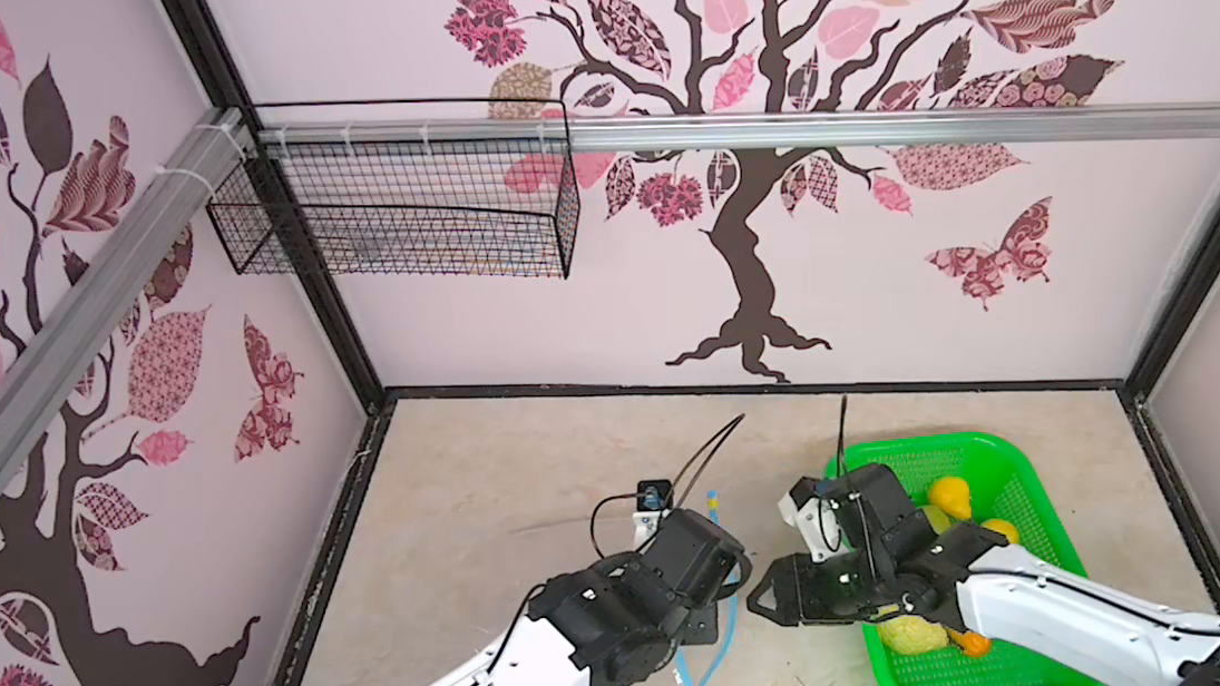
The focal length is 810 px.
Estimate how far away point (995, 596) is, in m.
0.60
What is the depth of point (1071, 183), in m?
1.04
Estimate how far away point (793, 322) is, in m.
1.20
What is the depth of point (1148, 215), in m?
1.09
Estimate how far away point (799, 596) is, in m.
0.76
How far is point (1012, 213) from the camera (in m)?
1.08
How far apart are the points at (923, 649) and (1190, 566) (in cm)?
40.0
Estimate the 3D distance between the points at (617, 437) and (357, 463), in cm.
40.1
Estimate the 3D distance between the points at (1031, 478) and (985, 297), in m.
0.31
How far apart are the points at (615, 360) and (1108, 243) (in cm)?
72.9
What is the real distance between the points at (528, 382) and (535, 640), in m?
0.82
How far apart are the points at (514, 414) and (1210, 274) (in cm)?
99.5
